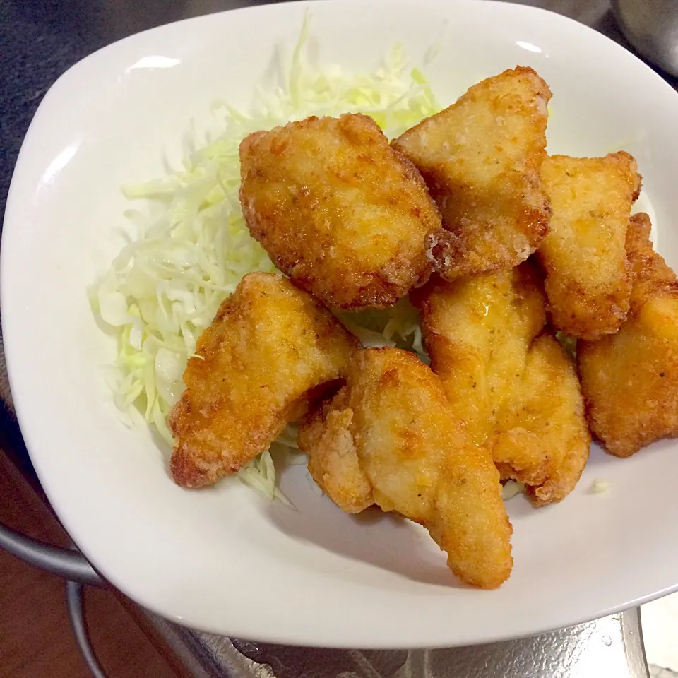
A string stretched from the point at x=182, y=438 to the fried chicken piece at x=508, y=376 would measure 0.103 metres.
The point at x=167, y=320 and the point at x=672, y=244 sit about 0.179 metres from each other.
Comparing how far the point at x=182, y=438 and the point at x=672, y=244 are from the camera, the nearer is the point at x=182, y=438.
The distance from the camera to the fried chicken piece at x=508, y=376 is 0.303 metres.
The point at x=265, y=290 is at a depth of 0.300 metres.
